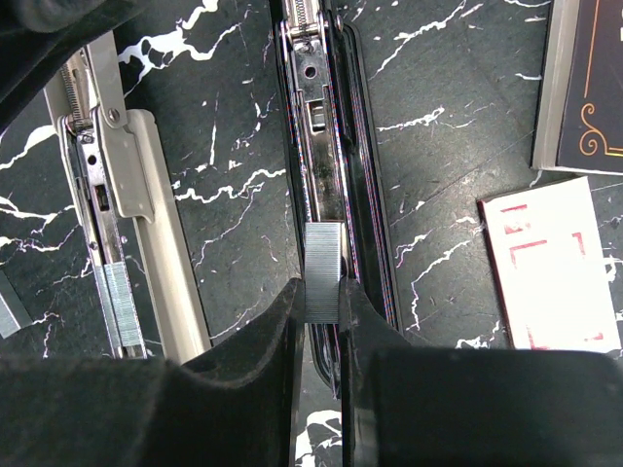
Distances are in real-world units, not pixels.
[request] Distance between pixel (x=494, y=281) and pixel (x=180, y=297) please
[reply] 13.8 cm
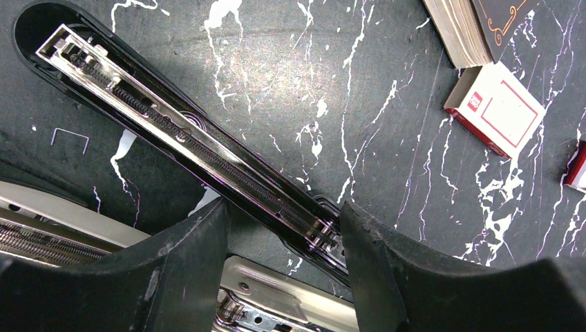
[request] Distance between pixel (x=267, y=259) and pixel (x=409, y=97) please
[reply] 12.6 cm
